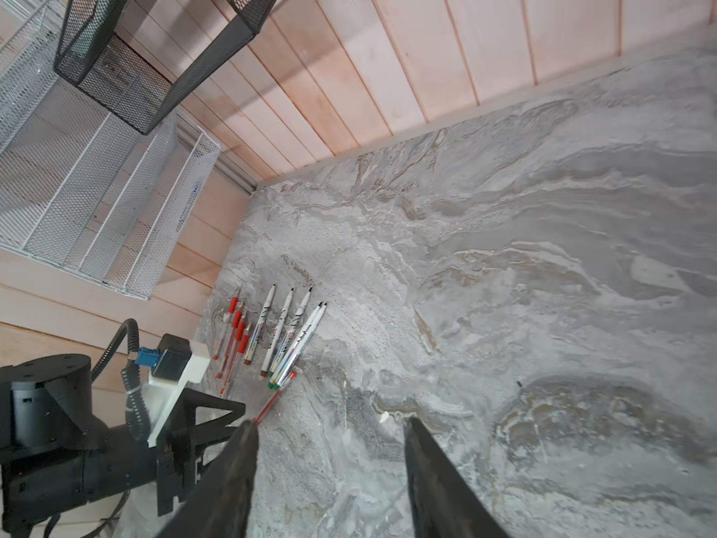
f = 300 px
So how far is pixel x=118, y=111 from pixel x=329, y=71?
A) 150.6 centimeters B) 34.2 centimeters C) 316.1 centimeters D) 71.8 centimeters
B
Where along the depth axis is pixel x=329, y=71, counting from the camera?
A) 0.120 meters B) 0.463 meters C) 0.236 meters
B
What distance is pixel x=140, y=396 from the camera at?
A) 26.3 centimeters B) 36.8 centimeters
A
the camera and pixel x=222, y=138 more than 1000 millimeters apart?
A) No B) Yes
A
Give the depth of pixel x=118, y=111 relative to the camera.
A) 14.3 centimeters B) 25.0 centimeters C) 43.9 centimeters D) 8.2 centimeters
C
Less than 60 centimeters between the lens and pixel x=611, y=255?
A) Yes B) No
A
